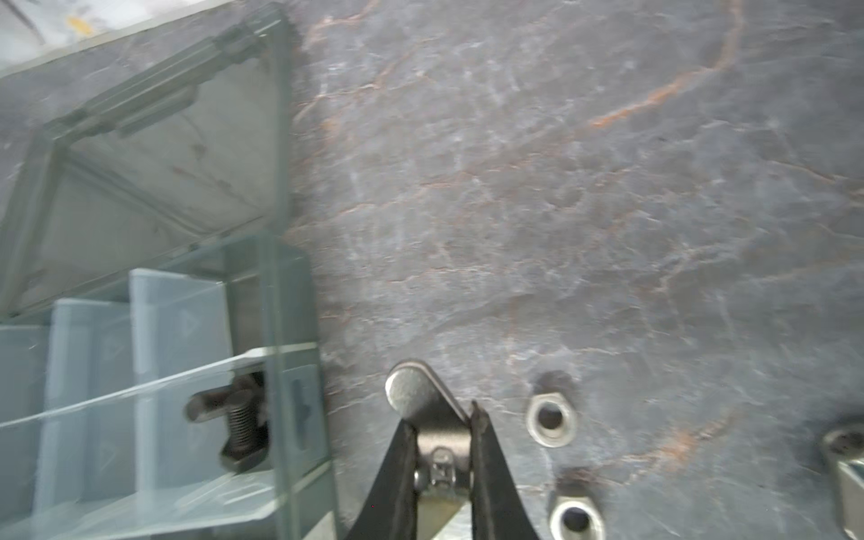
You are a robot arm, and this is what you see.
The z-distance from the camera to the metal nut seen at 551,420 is 0.161 metres.
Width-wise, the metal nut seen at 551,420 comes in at 0.024 metres.
